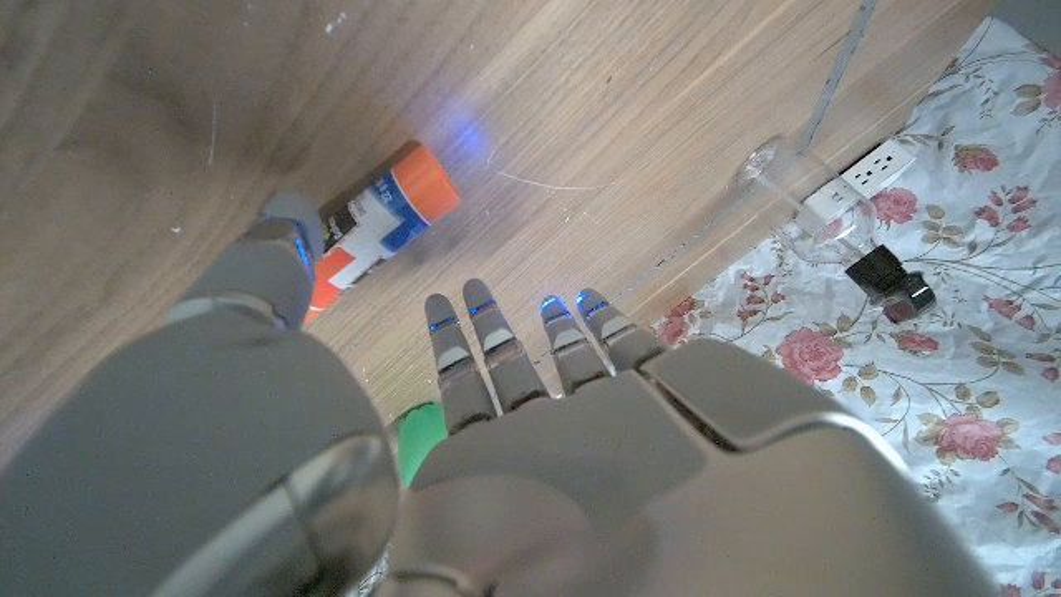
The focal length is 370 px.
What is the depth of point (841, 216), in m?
0.31
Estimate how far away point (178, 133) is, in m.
0.12
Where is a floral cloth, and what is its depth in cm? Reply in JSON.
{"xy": [945, 375], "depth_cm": 48.0}
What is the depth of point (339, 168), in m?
0.15
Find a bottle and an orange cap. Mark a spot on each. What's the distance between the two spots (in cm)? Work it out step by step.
Bottle: at (819, 214), depth ≈ 31.5 cm
Orange cap: at (421, 176), depth ≈ 14.9 cm
Difference across the image ≈ 29.4 cm
Depth difference = 31.5 - 14.9 = 16.6 cm
Straight-line distance = √(difference across the image² + depth difference²) = √(29.4² + 16.6²) = 33.8 cm
